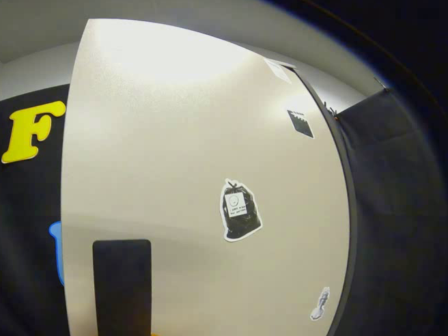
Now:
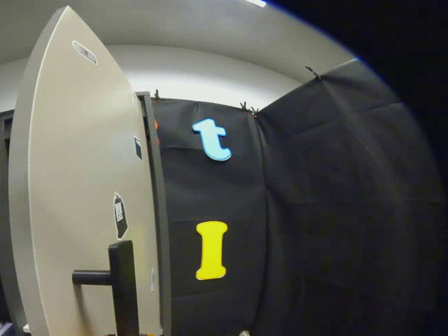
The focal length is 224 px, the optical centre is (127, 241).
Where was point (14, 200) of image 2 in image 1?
moved
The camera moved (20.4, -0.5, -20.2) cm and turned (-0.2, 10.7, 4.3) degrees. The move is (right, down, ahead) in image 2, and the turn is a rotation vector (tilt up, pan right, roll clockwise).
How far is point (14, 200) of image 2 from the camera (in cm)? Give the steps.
In image 1: it moved, so can't triangulate
Estimated depth ~ 10.6 cm
